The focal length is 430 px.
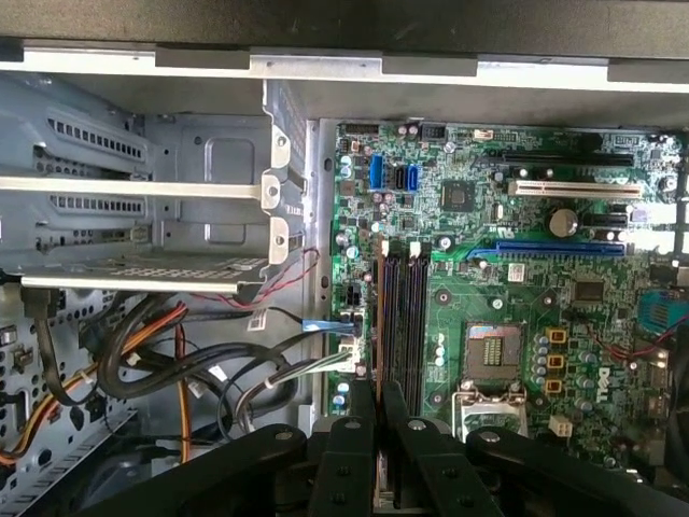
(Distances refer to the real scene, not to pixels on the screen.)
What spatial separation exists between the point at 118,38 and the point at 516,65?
0.131 m

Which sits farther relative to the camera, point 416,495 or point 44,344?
point 44,344

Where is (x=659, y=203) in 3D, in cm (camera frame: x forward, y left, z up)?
(29.7, -22.2, 4.2)

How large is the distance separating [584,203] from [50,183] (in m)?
0.311

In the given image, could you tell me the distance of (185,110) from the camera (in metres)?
0.279

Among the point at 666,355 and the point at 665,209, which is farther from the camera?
the point at 665,209

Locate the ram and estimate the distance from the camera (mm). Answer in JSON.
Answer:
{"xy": [377, 324], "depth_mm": 298}

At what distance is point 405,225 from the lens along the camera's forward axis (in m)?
0.295

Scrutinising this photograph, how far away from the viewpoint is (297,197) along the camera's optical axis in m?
0.245

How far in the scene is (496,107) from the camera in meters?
0.252

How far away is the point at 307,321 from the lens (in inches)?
11.49

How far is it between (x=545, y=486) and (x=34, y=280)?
7.49 inches

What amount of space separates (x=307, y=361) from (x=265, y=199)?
0.444 feet

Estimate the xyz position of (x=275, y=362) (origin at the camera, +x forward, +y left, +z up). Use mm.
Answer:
(295, 49, -69)

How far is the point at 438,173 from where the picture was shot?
0.293m

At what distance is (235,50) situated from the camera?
0.140 m

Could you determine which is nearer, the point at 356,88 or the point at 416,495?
the point at 416,495

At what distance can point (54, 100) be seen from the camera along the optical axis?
0.664ft

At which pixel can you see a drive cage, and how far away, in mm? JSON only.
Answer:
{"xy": [141, 206], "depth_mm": 293}
